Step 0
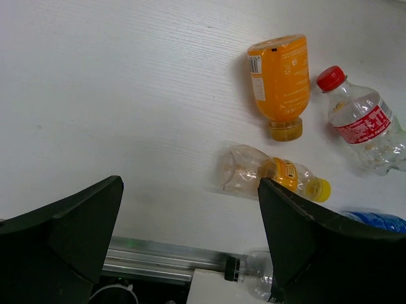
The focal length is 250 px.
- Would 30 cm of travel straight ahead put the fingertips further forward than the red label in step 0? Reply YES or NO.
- YES.
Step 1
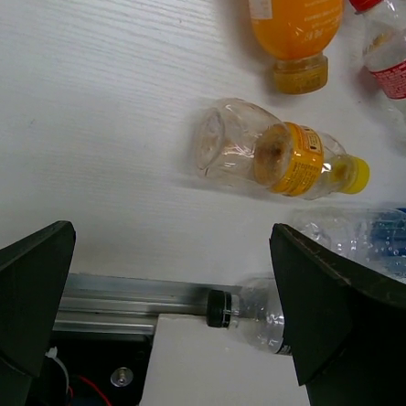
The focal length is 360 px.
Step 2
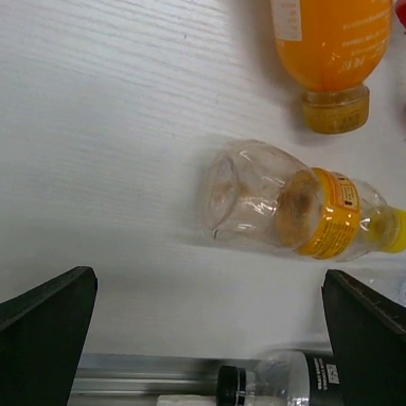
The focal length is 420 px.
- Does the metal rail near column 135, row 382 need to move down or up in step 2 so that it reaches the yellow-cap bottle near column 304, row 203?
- Up.
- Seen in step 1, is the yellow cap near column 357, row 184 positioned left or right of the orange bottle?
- Right.
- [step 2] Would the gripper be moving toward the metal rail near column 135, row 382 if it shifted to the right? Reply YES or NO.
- NO.
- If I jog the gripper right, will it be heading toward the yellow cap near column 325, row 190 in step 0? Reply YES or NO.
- YES.
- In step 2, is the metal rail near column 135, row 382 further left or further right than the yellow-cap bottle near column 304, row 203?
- Left.
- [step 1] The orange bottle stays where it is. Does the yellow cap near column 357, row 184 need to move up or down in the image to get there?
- Up.
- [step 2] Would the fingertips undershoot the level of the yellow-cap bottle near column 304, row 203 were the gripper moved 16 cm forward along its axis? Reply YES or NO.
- NO.
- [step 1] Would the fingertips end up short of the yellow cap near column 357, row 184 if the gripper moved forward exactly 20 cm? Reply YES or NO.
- NO.
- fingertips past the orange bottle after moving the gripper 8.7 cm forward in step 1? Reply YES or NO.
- NO.
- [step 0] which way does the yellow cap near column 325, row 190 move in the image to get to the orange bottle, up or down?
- Up.
